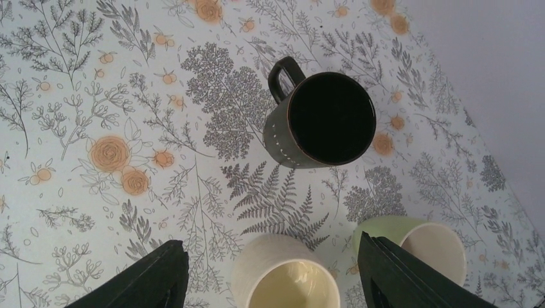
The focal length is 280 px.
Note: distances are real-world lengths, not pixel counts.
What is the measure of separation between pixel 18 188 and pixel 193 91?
0.668 ft

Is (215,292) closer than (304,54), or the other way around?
(215,292)

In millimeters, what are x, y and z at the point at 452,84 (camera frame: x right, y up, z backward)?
(263, 106, -403)

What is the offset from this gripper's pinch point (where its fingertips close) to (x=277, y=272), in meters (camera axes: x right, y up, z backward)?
(0.002, -0.105, -0.234)

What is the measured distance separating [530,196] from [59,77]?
626 mm

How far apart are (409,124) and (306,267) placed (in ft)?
0.783

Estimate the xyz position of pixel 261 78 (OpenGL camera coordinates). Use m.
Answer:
(-0.015, 0.096, -0.341)

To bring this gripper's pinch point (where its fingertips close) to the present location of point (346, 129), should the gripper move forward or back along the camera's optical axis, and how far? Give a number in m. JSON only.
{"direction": "forward", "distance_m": 0.183}

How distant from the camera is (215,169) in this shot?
0.322 meters

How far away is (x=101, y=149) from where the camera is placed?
0.297m

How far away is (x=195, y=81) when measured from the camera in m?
0.324

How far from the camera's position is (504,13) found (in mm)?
303

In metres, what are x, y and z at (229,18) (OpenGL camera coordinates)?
(-0.054, 0.169, -0.338)

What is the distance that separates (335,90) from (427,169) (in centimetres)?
21.5

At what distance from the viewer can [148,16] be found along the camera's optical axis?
0.317 meters

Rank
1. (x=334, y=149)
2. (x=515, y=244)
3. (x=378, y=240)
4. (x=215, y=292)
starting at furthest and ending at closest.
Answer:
(x=515, y=244), (x=215, y=292), (x=334, y=149), (x=378, y=240)

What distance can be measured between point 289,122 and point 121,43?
0.738ft

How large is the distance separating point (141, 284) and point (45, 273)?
0.305 m

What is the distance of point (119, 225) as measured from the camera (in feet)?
0.972

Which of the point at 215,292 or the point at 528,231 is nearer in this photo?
the point at 215,292

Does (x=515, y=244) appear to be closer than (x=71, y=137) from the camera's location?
No

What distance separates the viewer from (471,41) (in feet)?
1.141

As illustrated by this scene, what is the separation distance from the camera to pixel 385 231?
0.951 feet

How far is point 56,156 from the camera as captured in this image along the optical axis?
28.8cm

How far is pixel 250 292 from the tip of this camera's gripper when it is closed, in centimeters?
16.7

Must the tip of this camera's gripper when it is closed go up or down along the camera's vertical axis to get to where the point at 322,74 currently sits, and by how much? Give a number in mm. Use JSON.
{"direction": "up", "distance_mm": 105}

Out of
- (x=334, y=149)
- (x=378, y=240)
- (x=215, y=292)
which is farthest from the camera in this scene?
(x=215, y=292)
